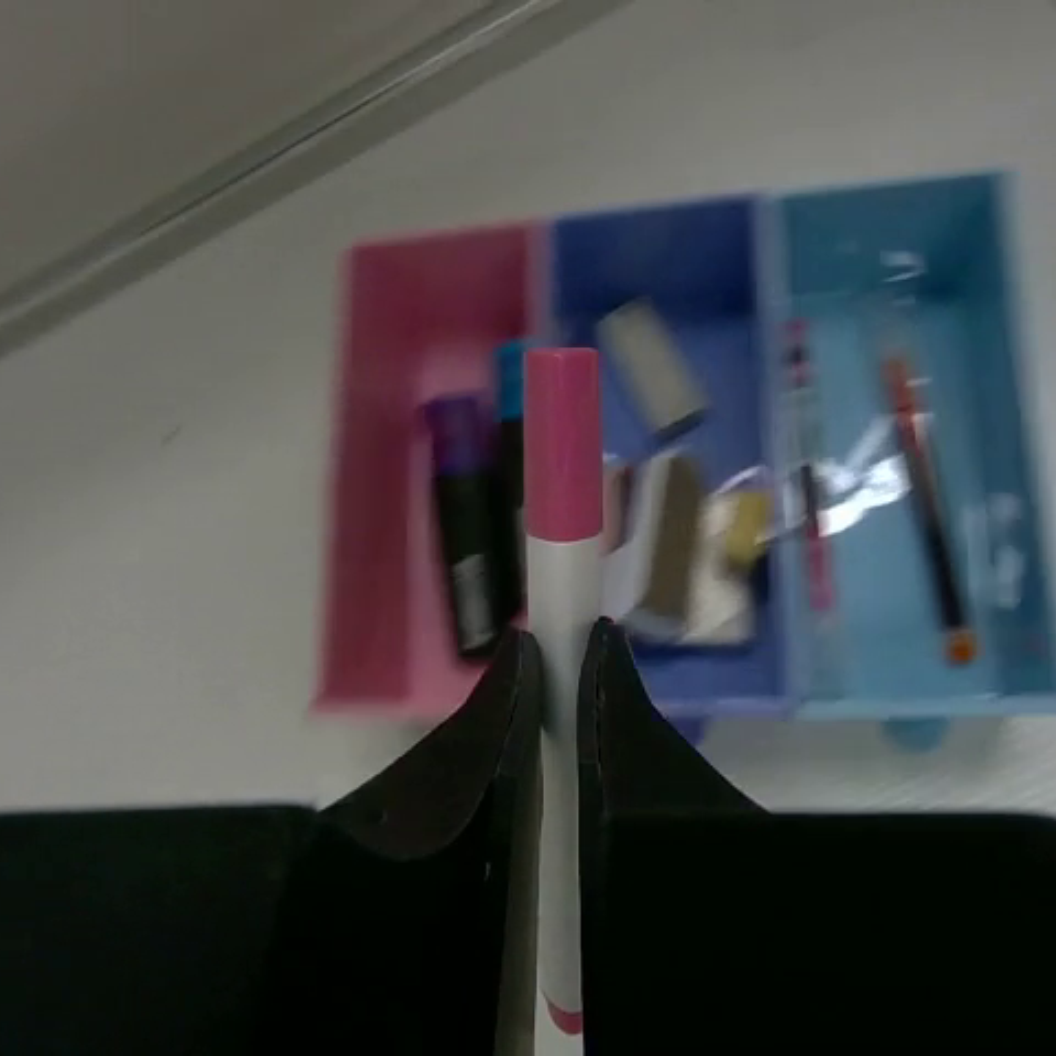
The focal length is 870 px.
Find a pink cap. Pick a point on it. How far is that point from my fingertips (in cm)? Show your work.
Where the fingertips would meet: pixel (572, 647), depth ~ 14.9 cm
Pink cap: pixel (562, 375), depth ~ 11.7 cm
Ahead = object depth - fingertip depth = 11.7 - 14.9 = -3.2 cm
Right of the fingertips ~ 0.0 cm
Down from the fingertips ~ -4.1 cm
Total distance = sqrt(ahead**2 + right**2 + down**2) = sqrt((-3.2)**2 + 0.0**2 + (-4.1)**2) = 5.2 cm
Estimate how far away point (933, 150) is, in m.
0.354
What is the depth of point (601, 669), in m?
0.120
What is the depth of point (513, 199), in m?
0.387
